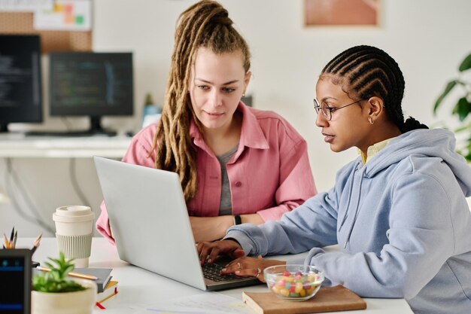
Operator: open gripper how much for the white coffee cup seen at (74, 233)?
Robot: 0.3 feet.
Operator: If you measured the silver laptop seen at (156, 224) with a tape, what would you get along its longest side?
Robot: 1.4 feet.
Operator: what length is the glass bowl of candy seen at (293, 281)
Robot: 0.4 feet.
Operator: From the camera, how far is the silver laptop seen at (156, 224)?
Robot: 8.2 feet.
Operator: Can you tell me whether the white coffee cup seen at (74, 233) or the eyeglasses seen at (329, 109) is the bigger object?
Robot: The white coffee cup.
